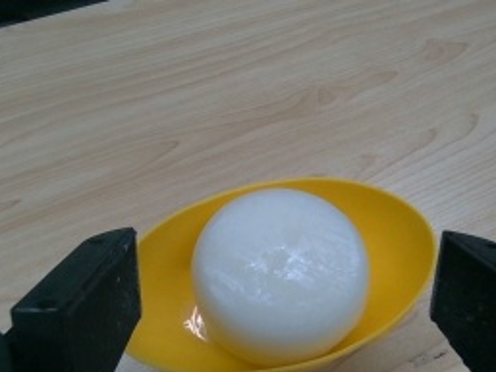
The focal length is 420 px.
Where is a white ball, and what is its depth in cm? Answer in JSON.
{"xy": [280, 270], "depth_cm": 14.5}
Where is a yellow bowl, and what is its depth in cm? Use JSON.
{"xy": [168, 345], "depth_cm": 15.8}
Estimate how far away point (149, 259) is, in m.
0.17
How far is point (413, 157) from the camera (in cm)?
25.6
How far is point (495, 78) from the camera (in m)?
0.29
